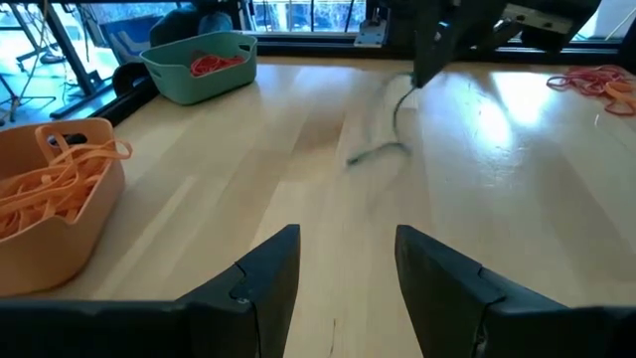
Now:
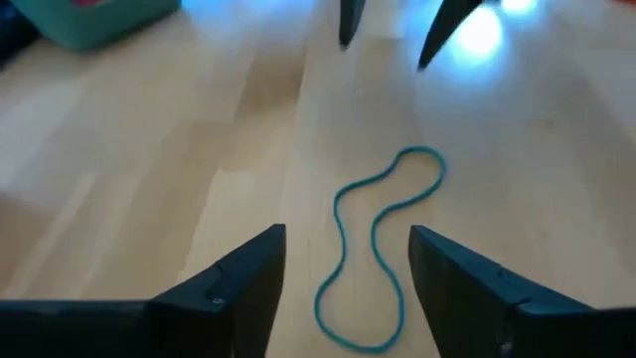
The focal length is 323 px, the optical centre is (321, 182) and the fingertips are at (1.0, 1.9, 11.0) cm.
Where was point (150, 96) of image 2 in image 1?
[233, 135]
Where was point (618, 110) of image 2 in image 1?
[576, 162]
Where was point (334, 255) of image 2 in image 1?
[359, 256]
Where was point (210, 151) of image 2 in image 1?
[274, 169]
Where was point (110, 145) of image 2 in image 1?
[205, 162]
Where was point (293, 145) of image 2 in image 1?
[334, 170]
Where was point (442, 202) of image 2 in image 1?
[439, 217]
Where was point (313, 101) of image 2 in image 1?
[349, 144]
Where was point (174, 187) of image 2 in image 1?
[249, 189]
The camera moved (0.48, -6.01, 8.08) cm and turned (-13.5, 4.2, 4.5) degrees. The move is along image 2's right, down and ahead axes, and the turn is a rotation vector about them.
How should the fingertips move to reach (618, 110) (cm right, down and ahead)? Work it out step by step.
In image 1: (576, 162)
Lens distortion: small
With the camera's turn undone = (576, 162) rotated by (13.5, -4.2, -4.5) degrees = (546, 67)
Parallax in x = 546 - 618 = -72 px
Pixels from centre = 546 - 321 = 225 px
Depth = (focal length * move right - pixels from centre * move ahead) / parallax = (323 * 0.48 - 225 * 8.08) / (-72) = (155.04 - 1818) / (-72) = -1662.96 / (-72) = 23.1 cm
Right of the camera ≈ 21.6 cm
Down from the camera ≈ -5.2 cm
From the fingertips = (right, down, depth) - fingertips = (21.6, -5.2, 23.1) - (1.0, 1.9, 11.0) = (20.6, -7.1, 12.1) cm
Between the fingers? no
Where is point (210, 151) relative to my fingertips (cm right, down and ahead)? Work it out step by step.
In image 1: (274, 169)
Lens distortion: small
With the camera's turn undone = (274, 169) rotated by (13.5, -4.2, -4.5) degrees = (243, 95)
Parallax in y = 95 - 151 = -56 px
Pixels from centre = 95 - 182 = -87 px
Depth = (focal length * move down - pixels from centre * move ahead) / parallax = (323 * (-6.01) - (-87) * 8.08) / (-56) = (-1941.23 - (-702.96)) / (-56) = -1238.27 / (-56) = 22.1 cm
Right of the camera = (x - centre x) * depth / focal length = (210 - 321) * 22.1 / 323 = -7.6 cm
Down from the camera = (y - centre y) * depth / focal length = (151 - 182) * 22.1 / 323 = -2.1 cm
From the fingertips = (right, down, depth) - fingertips = (-7.6, -2.1, 22.1) - (1.0, 1.9, 11.0) = (-8.6, -4.0, 11.1) cm
Between the fingers? no
